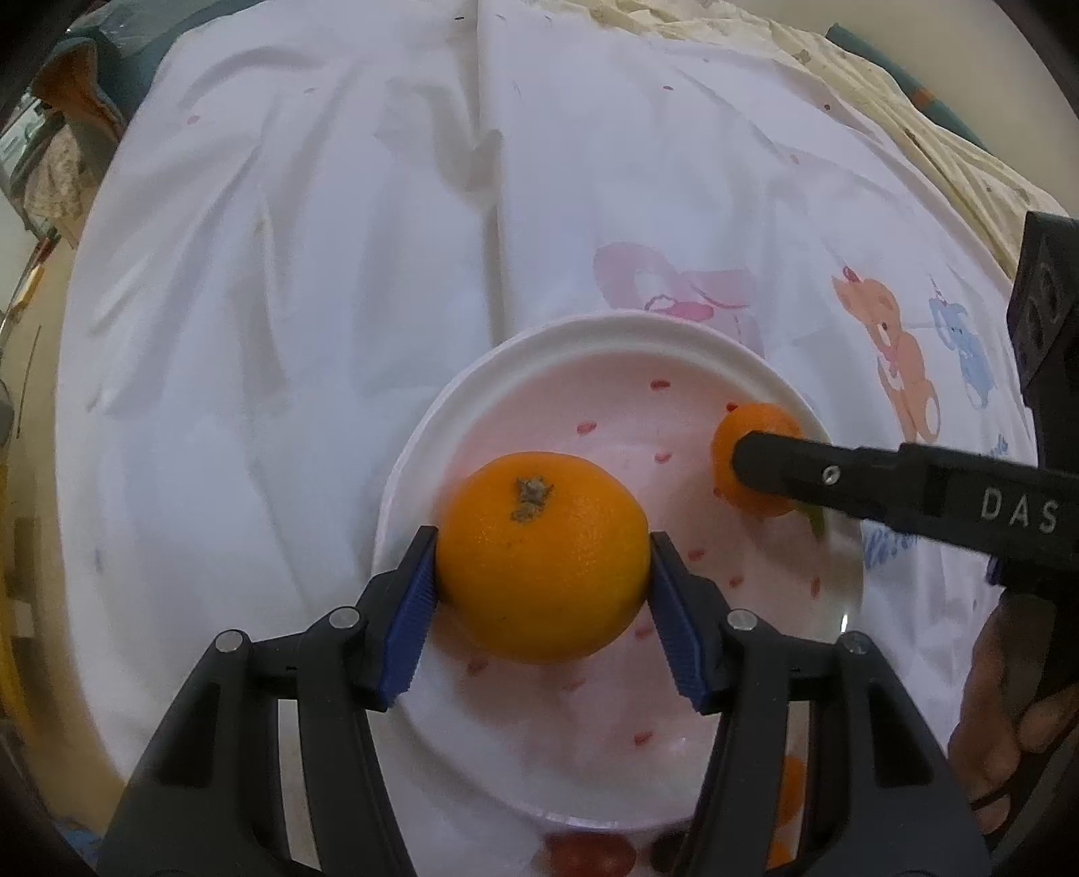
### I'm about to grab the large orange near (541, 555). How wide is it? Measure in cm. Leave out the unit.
5.4

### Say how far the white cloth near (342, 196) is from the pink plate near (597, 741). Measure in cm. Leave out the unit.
27.2

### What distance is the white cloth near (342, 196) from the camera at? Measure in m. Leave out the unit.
0.172

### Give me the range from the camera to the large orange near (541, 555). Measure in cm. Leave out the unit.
9.0

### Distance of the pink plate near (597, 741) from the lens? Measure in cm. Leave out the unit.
12.2

